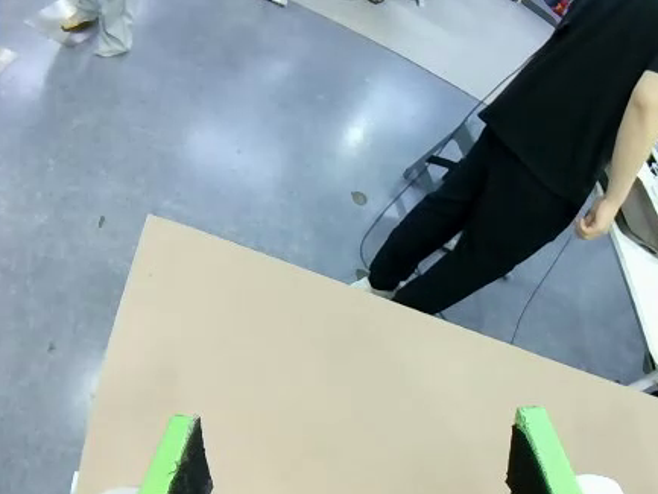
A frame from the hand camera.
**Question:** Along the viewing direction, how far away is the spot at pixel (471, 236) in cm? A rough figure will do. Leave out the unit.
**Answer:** 127

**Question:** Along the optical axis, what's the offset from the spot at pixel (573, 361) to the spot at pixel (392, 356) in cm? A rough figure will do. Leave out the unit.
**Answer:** -175

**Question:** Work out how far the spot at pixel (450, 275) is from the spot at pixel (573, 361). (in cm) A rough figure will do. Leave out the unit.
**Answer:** 148

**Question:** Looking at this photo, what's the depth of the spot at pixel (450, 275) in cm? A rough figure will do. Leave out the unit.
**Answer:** 135

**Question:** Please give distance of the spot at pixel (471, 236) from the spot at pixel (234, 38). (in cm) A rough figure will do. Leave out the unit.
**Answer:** 171

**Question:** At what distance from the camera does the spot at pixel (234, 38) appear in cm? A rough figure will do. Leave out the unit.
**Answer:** 246

